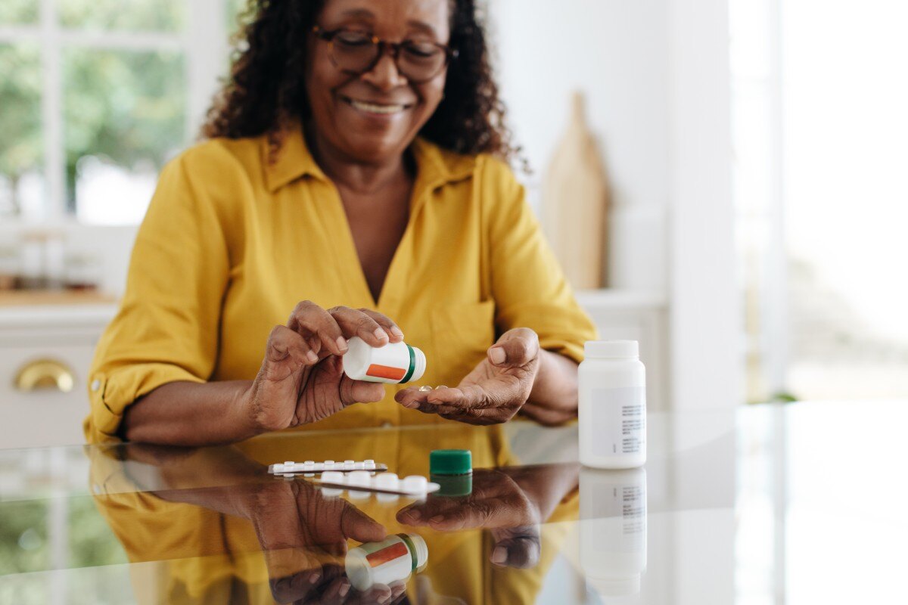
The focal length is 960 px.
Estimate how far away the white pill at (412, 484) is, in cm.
85.3
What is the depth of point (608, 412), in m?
0.96
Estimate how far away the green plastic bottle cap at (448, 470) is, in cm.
93.8
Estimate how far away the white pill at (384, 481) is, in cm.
86.3
